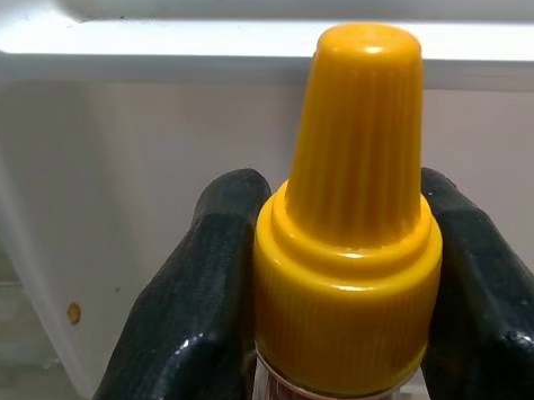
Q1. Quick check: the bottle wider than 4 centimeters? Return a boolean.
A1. False

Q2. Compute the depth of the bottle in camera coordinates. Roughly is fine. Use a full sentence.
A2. Measured from the camera, the bottle is 6 centimeters away.

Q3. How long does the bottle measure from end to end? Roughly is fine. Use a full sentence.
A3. Physically, the bottle is about 5 centimeters in length.

